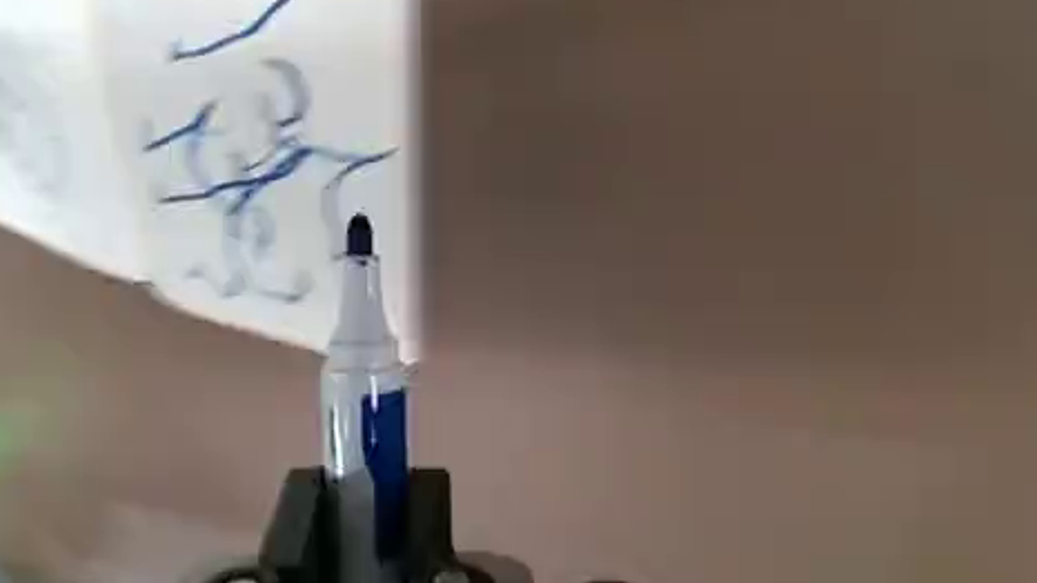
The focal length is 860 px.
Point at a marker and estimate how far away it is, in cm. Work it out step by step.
Position in the image: (361, 377)
Edge pixels: (328, 473), (406, 473)
Span in the image = 406 - 328 = 78 px
True span ≈ 1.3 cm
Depth = focal length · true span / span in the image = 860 · 1.3 / 78 = 14.3 cm
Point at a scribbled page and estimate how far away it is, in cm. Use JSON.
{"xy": [252, 7], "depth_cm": 30.4}
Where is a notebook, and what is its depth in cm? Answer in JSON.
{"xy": [163, 58], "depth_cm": 33.4}
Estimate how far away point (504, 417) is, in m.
0.389
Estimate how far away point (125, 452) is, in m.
0.576
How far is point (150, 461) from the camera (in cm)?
56.6
